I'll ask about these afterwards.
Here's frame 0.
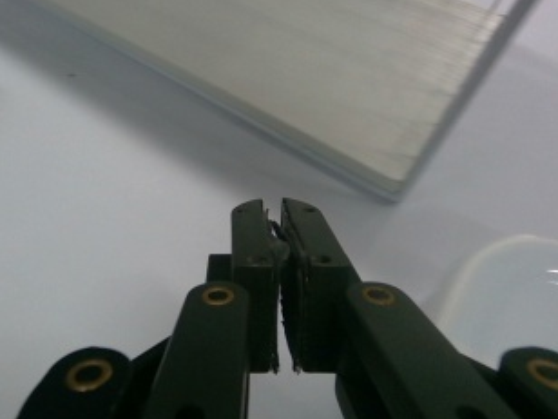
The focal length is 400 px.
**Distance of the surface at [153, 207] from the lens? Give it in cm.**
roughly 18.9 centimetres

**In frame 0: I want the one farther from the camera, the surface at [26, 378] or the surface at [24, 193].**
the surface at [24, 193]

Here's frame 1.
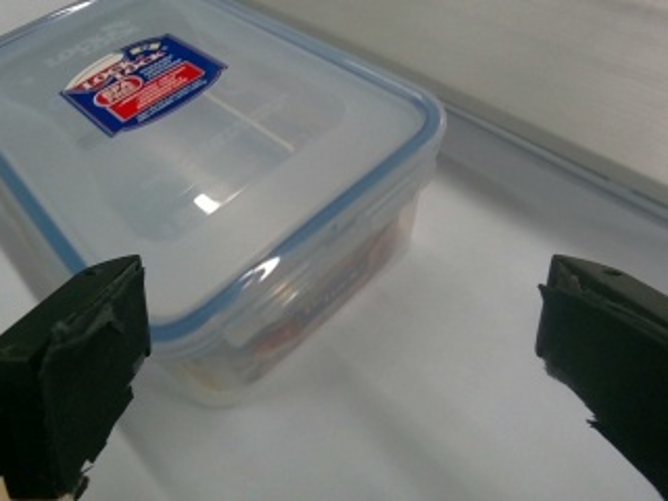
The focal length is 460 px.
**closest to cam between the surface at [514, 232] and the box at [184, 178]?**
the box at [184, 178]

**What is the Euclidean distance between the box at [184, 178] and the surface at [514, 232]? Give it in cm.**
roughly 14.0 centimetres

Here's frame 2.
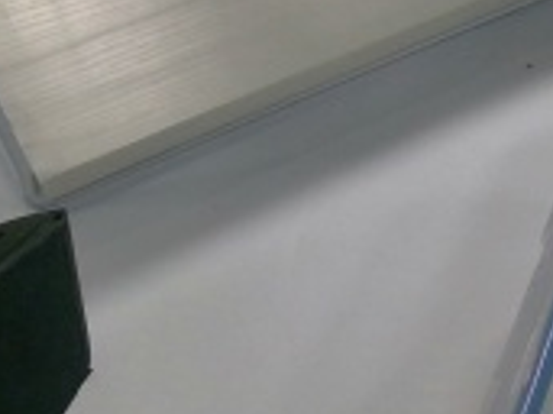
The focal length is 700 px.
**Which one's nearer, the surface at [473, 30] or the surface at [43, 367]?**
the surface at [43, 367]

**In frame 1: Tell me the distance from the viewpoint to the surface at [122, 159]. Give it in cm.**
roughly 15.0 centimetres

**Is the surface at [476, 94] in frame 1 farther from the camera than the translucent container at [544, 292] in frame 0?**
yes

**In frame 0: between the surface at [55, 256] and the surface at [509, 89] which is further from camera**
the surface at [509, 89]

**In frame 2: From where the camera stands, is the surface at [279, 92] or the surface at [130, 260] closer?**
the surface at [130, 260]

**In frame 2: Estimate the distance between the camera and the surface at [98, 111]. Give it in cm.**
roughly 25.9 centimetres

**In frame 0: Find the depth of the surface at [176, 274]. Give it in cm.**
roughly 17.4 centimetres

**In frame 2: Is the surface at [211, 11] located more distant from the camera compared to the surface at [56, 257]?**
yes

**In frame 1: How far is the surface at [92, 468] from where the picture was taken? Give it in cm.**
roughly 15.5 centimetres

